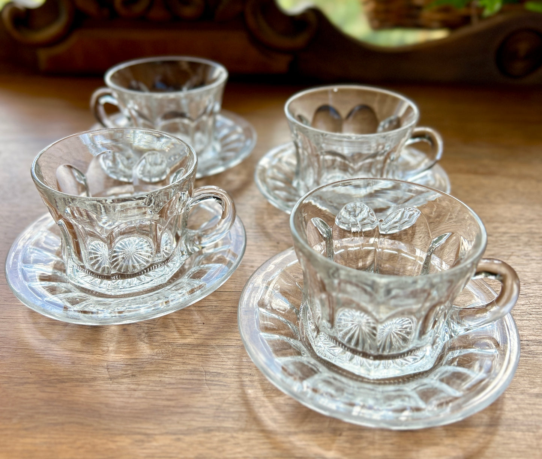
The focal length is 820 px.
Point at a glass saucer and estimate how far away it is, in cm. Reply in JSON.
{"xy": [355, 393], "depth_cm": 36.9}
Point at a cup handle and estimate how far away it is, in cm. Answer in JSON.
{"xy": [494, 305], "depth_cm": 38.6}
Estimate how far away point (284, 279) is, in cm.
43.6
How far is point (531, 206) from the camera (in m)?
0.545
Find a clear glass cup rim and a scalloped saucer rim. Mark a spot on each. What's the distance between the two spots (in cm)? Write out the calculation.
Clear glass cup rim: at (374, 276), depth ≈ 35.9 cm
Scalloped saucer rim: at (331, 404), depth ≈ 36.1 cm
Gap in the image plane ≈ 6.0 cm
Depth gap = 36.1 - 35.9 = 0.2 cm
Total distance = √(gap in the image plane² + depth gap²) = √(6.0² + 0.2²) = 6.0 cm
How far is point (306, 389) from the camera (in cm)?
36.8
